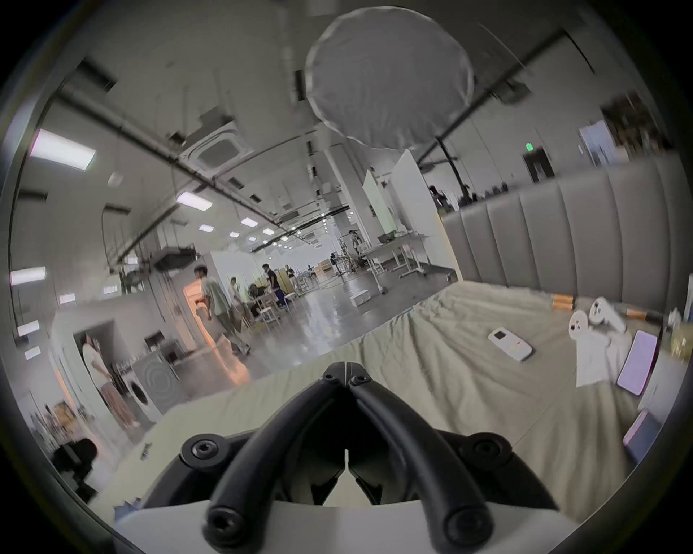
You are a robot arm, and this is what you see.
Question: Does the gap between the lens and the surface at (382,146) exceed 60 cm?
(A) No
(B) Yes
Answer: B

Question: Depth reading at the surface at (443,274)?
(A) 251.5 cm
(B) 713.9 cm
(C) 423.7 cm
Answer: A

Question: Tell me: the surface at (518,242) or the surface at (392,186), which is nearer the camera?
(A) the surface at (518,242)
(B) the surface at (392,186)
Answer: A

Question: Compare the depth of the surface at (331,359) and the surface at (453,313); which is closer to the camera?
(A) the surface at (453,313)
(B) the surface at (331,359)
Answer: A

Question: Quick one: depth of the surface at (423,263)?
(A) 41.8 cm
(B) 177.9 cm
(C) 86.2 cm
(D) 367.0 cm
Answer: D

